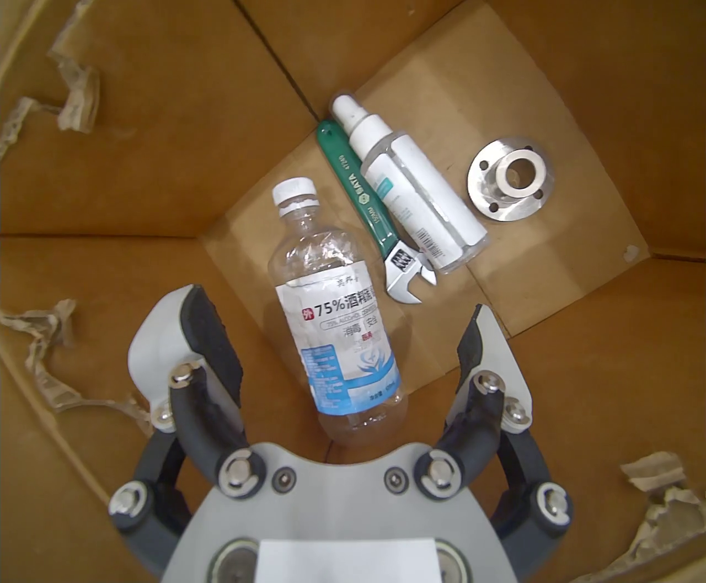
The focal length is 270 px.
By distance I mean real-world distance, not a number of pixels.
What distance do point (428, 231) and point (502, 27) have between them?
154 millimetres

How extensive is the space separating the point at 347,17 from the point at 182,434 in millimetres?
196

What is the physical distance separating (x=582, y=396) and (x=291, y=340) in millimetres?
205

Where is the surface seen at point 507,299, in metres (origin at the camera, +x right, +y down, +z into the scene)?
(0.126, 0.004, 0.199)

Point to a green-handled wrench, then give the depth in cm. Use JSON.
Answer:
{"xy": [360, 191], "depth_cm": 19.8}

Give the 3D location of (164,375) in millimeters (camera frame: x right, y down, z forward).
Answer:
(-57, 26, 81)

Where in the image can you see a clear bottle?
(331,287)

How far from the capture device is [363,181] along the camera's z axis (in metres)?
0.196

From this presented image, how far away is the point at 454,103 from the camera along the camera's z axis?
180 millimetres

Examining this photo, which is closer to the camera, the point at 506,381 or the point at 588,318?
the point at 506,381

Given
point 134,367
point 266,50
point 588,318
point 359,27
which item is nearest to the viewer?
point 134,367

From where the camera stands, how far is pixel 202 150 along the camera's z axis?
0.484ft

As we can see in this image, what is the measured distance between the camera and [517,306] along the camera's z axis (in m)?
0.198

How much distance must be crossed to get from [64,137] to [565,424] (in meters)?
0.248

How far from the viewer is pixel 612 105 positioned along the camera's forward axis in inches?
5.41

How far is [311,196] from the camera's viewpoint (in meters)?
0.177

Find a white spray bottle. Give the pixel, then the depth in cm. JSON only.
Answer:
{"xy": [418, 194], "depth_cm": 16.5}

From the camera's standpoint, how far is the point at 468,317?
208 millimetres

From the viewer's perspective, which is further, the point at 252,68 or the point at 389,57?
the point at 389,57

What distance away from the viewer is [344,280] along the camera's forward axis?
0.533 ft

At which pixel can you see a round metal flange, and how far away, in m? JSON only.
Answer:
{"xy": [509, 180], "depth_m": 0.182}
